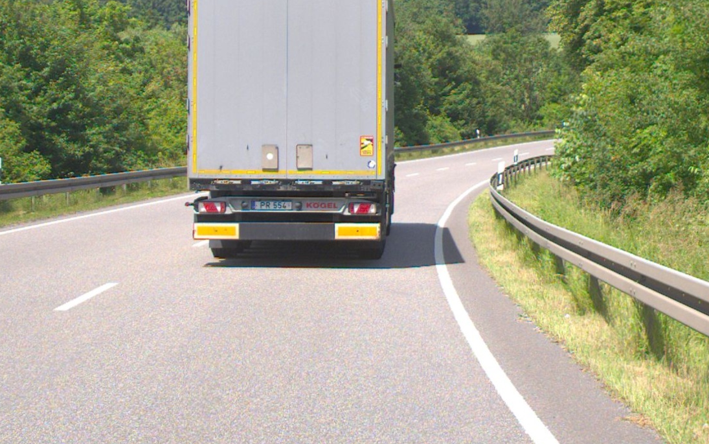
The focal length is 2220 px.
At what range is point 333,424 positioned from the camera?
40.8ft

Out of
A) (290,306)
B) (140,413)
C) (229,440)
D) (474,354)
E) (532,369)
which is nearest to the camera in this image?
(229,440)

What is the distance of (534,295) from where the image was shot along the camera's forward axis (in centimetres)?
2259

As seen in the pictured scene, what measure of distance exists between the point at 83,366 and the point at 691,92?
19.9 m

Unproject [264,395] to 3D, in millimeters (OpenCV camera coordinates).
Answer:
(-563, 1076, 13864)

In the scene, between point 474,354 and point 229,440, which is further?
point 474,354

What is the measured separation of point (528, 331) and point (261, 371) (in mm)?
4252

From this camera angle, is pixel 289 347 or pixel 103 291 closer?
pixel 289 347

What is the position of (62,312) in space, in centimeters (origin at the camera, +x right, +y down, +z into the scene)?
(-270, 84, 2051)

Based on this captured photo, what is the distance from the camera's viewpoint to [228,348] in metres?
17.0

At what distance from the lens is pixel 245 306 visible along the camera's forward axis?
21.7 metres

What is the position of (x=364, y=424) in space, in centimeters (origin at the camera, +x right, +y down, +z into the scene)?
(6, 113, 1246)

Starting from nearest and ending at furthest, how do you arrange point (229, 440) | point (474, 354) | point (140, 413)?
1. point (229, 440)
2. point (140, 413)
3. point (474, 354)

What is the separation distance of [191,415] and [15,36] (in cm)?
4775

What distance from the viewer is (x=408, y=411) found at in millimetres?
13115

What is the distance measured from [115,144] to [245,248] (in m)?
33.7

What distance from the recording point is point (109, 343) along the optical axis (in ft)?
57.0

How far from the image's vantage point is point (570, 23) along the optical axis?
240 ft

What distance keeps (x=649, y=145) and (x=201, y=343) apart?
26.1 metres

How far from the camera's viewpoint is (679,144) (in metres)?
37.7

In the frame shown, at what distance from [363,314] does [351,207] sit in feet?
22.3

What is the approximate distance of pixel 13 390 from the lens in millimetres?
14074

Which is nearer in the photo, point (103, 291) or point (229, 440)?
point (229, 440)
